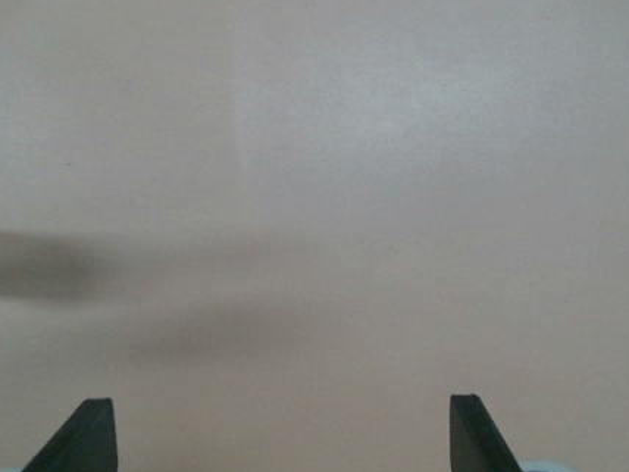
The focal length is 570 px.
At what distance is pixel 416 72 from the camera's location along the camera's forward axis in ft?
2.020

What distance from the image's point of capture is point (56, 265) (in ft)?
2.123

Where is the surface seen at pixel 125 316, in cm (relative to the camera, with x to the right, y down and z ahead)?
(-21.5, 9.1, 65.6)

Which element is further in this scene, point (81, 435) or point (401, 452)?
point (401, 452)

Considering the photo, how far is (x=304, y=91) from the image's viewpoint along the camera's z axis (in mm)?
619

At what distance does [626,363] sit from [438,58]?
415mm

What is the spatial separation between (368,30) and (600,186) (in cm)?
31.5

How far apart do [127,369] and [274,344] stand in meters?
0.172

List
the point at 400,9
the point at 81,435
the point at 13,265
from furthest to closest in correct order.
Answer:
1. the point at 13,265
2. the point at 400,9
3. the point at 81,435

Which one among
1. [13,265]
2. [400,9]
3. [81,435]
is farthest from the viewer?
[13,265]

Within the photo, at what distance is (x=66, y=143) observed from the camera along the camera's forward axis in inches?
24.68

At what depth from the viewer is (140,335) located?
0.659 metres

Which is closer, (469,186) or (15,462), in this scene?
(469,186)

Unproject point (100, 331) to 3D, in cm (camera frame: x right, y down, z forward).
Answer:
(-24.4, 10.8, 65.8)

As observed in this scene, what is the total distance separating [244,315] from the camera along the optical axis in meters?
0.655

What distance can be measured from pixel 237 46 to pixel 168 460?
0.483 metres

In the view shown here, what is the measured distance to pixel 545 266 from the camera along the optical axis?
64.7cm

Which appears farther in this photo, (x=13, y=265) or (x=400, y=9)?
(x=13, y=265)

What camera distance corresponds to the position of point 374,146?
62.7 cm

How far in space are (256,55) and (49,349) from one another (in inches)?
16.11

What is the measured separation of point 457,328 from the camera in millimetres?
657

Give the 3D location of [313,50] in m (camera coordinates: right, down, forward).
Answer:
(-0.001, -0.203, 0.612)

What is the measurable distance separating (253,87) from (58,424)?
448 mm
